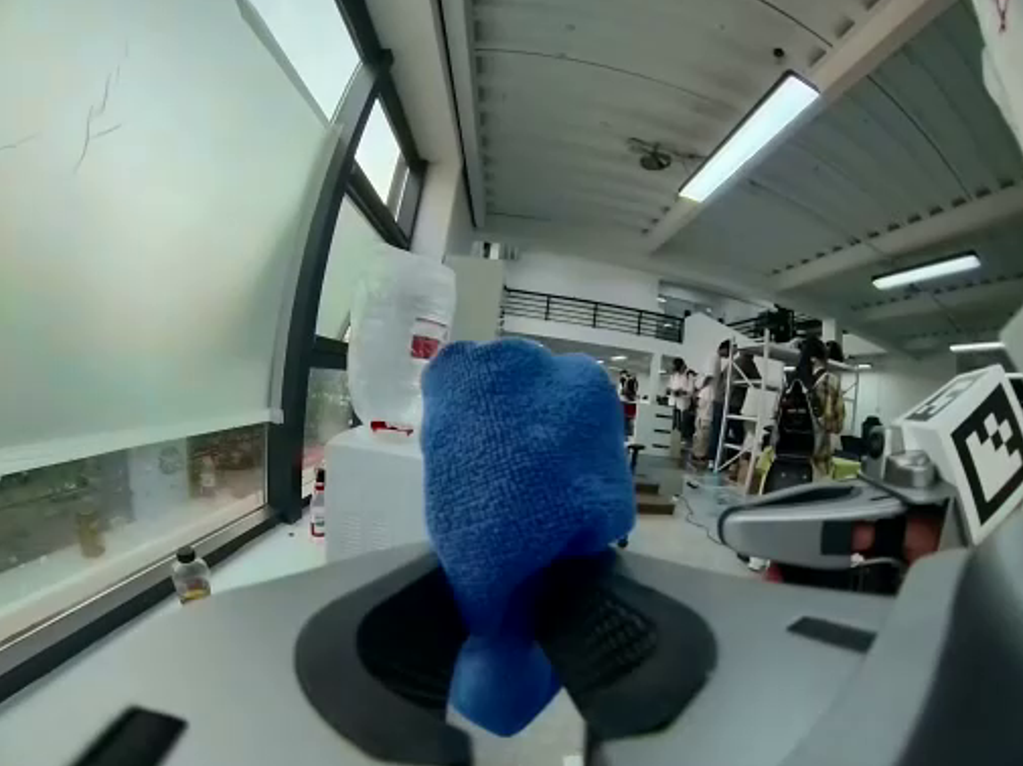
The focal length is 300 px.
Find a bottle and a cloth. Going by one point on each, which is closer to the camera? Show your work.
Bottle: at (406, 296), depth ≈ 67.9 cm
Cloth: at (523, 426), depth ≈ 8.6 cm
Compare the depths: 8.6 < 67.9
Closer to the camera: cloth
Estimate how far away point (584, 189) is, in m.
2.51
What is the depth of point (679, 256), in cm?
323.6
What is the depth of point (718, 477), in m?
3.11
